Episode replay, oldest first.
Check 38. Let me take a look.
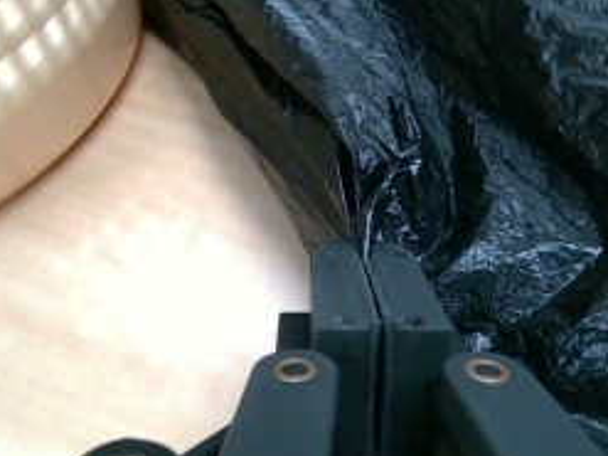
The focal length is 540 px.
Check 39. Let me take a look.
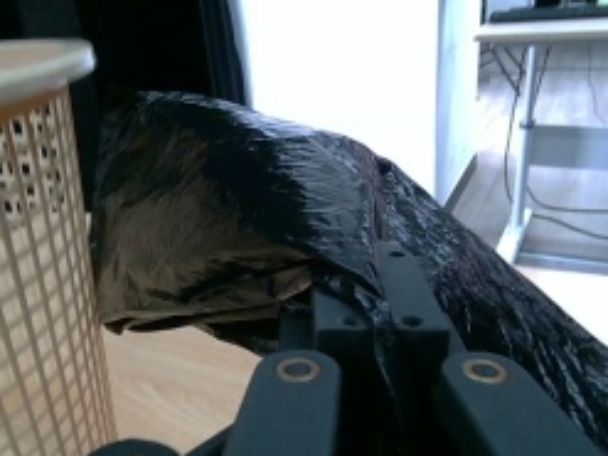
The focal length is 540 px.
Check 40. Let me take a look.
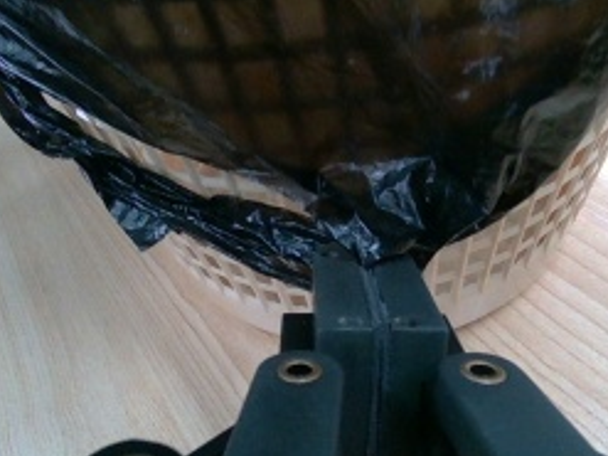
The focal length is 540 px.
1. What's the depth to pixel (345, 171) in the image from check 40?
Approximately 0.093 m.
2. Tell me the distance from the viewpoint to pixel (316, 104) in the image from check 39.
1.864 m or so.
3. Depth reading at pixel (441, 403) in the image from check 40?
Estimated at 0.069 m.
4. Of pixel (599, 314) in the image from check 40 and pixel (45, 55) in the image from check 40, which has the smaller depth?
The closer one is pixel (45, 55) in the image from check 40.
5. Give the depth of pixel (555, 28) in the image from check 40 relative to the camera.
It's 0.095 m away.
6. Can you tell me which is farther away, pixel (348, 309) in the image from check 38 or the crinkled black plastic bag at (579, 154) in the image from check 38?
The crinkled black plastic bag at (579, 154) in the image from check 38, I'd say.
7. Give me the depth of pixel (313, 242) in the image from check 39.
That's 0.103 m.
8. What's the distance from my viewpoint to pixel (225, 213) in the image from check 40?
Around 0.123 m.
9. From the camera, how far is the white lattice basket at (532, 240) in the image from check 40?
I'd estimate 0.172 m.
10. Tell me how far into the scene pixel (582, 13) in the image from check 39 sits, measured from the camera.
The depth is 1.463 m.
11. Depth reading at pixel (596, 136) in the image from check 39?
Estimated at 1.680 m.
